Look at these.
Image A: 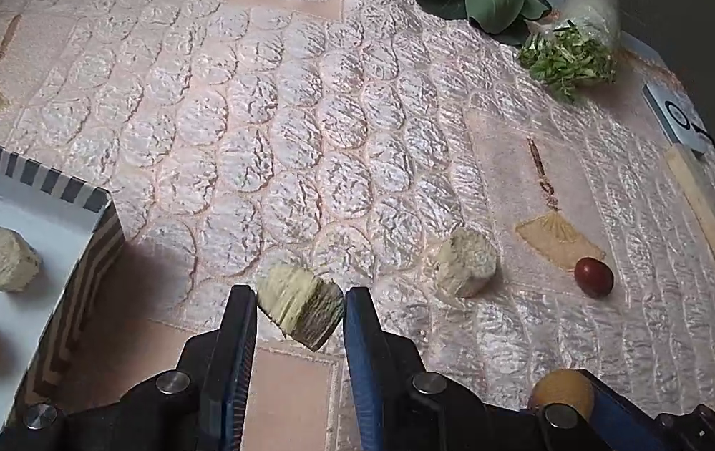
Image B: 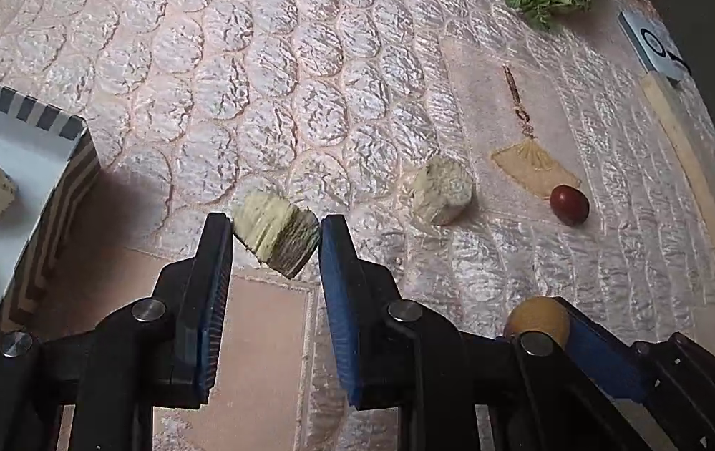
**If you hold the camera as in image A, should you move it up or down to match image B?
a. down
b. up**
a

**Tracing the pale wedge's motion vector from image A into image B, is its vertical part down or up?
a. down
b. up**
b

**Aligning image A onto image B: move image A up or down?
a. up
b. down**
a

